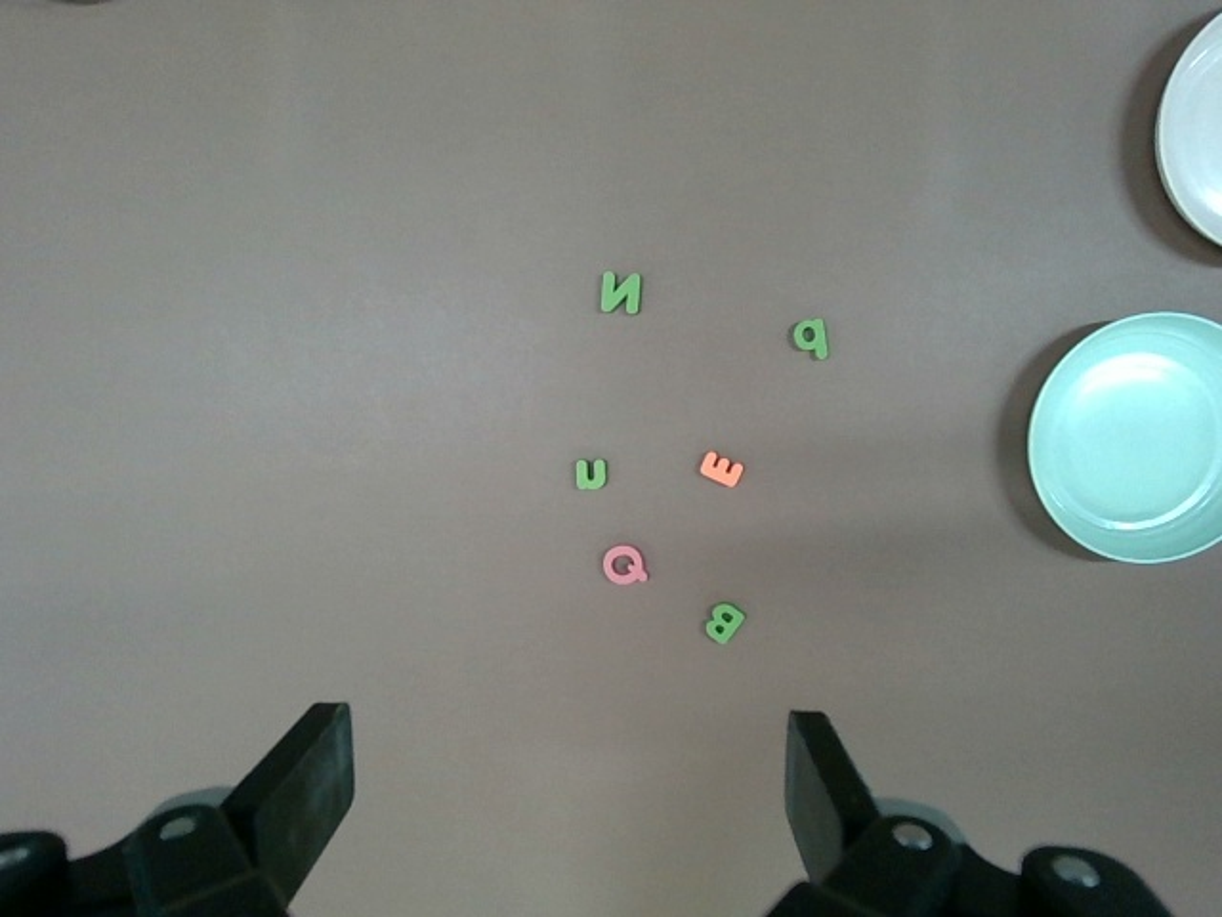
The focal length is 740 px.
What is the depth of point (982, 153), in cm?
58.0
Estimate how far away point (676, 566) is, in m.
0.617
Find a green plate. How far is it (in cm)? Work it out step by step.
Position in the image: (1127, 419)
Edges: (1124, 319), (1124, 560)
Size in the image = 560 − 319 = 241 px
True size ≈ 19.2 cm
Distance = focal length × true size / size in the image = 740 × 19.2 / 241 = 59.0 cm
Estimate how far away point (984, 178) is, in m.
0.582
